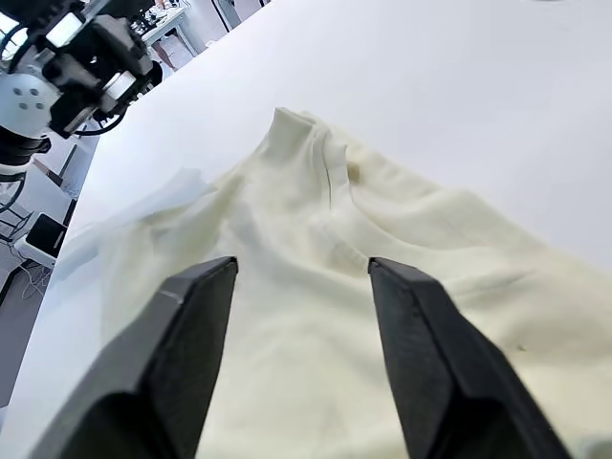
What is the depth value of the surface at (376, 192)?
About 182 mm.
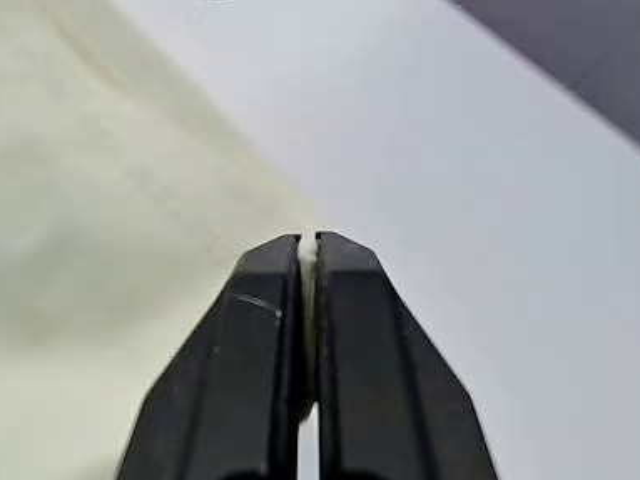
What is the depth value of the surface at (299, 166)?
About 247 mm.
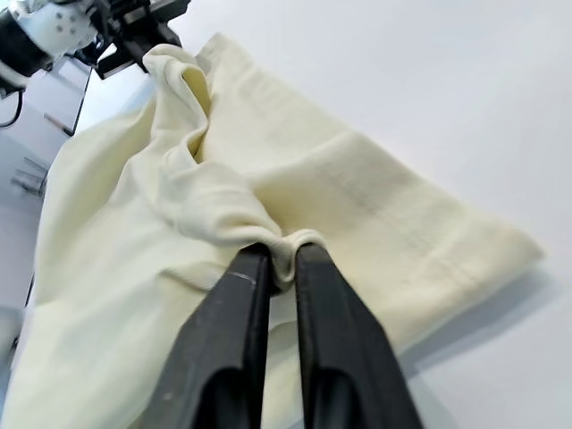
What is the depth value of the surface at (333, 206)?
About 113 mm.
